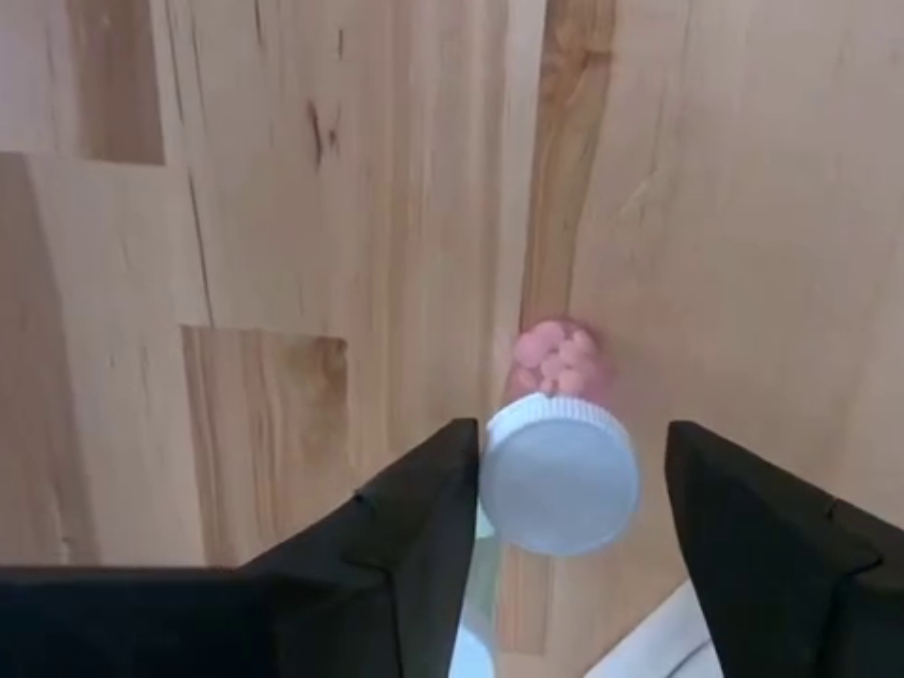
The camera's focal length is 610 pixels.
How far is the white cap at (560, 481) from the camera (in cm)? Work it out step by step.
Real size ≈ 2.7 cm
Edge pixels: (560, 396), (560, 554)
Size in the image = 554 − 396 = 158 px
Depth = focal length × real size ÷ size in the image = 610 × 2.7 ÷ 158 = 10.4 cm
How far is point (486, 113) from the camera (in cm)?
13.9
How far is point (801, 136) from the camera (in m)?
0.139
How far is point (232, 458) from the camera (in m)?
0.169
